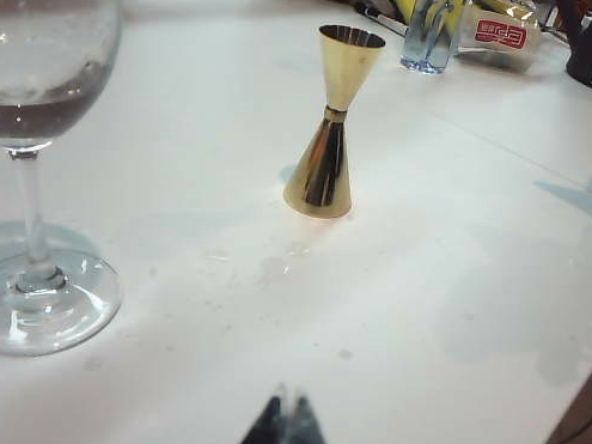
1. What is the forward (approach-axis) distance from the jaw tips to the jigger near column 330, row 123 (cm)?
28.8 cm from the fingertips.
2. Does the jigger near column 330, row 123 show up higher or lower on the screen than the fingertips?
The jigger near column 330, row 123 is higher in the photo.
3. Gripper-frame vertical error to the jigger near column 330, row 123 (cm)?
Shift 5.6 cm down.
